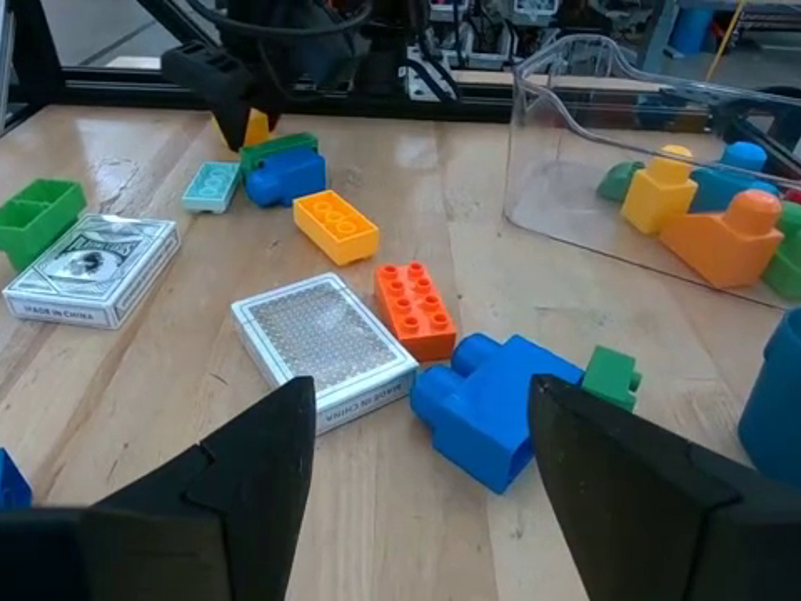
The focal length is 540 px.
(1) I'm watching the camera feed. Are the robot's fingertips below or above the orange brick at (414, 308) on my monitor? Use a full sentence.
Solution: In the image, the robot's fingertips are below the orange brick at (414, 308).
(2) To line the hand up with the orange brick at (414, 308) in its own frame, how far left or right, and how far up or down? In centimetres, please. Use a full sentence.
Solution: The sideways and vertical offset from the gripper's axis to the orange brick at (414, 308) is 1.5 centimetres to the right and 5.3 centimetres down.
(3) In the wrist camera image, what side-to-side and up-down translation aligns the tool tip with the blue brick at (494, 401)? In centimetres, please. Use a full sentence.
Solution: The horizontal and vertical correction to target the blue brick at (494, 401) is 4.5 centimetres to the right and 6.7 centimetres down.
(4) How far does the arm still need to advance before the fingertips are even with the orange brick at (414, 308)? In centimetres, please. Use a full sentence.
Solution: The orange brick at (414, 308) lies ahead of the gripper tips, along the gripper axis, by 18.6 centimetres.
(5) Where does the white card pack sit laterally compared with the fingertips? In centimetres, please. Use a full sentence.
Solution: Seen from the wrist camera, the white card pack is offset from the fingertips by 3.6 centimetres to the left.
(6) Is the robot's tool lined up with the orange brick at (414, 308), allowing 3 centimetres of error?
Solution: No
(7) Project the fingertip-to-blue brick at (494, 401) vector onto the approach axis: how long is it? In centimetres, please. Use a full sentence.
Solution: The forward distance from the fingertips along the approach axis to the blue brick at (494, 401) is 10.9 centimetres.
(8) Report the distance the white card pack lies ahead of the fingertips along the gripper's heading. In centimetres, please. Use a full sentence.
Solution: Along where the gripper points, the separation between its tips and the white card pack is 16.1 centimetres.
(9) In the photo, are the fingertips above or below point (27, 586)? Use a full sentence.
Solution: The fingertips appear above point (27, 586) in the photo.
